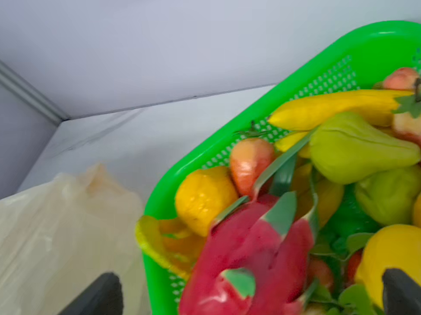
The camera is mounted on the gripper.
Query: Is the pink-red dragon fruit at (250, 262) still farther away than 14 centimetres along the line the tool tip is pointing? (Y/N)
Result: N.
